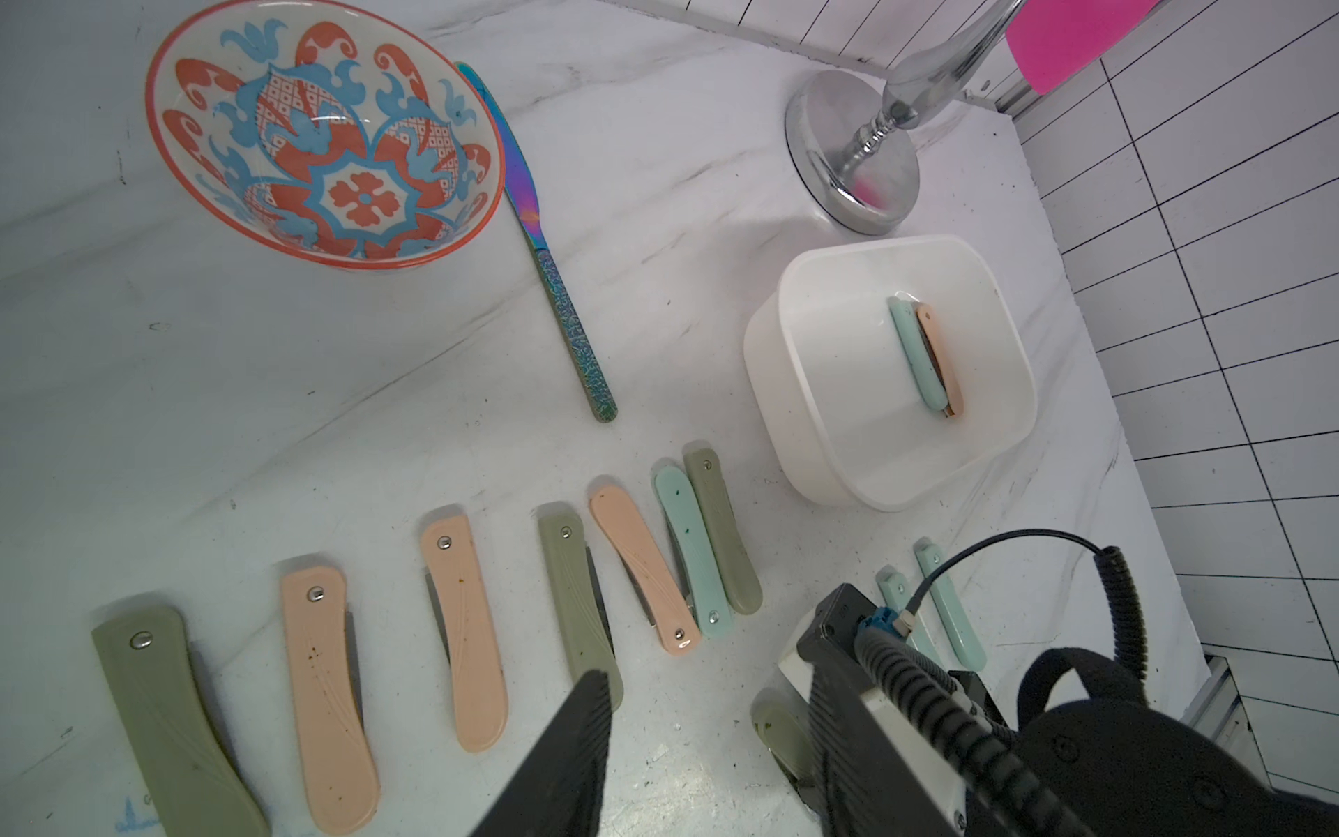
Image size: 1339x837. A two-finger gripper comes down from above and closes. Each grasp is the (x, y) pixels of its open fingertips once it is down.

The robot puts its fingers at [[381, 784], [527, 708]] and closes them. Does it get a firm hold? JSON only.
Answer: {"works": false, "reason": "off_balance"}

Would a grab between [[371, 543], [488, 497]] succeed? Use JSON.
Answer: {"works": false, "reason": "slips"}

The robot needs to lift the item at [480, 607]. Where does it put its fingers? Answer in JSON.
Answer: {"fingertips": [[413, 648], [515, 609]]}

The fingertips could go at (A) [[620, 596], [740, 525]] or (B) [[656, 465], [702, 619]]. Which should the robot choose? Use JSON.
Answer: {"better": "A", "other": "finger_hits_object"}

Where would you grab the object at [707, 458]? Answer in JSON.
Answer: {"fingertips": [[614, 586], [739, 519]]}

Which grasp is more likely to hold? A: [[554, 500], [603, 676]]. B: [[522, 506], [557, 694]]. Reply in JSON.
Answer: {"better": "A", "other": "slips"}

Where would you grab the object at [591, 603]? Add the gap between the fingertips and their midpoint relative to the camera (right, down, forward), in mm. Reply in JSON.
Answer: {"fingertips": [[552, 502], [603, 674]], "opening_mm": 89, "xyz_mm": [-61, 83, 250]}

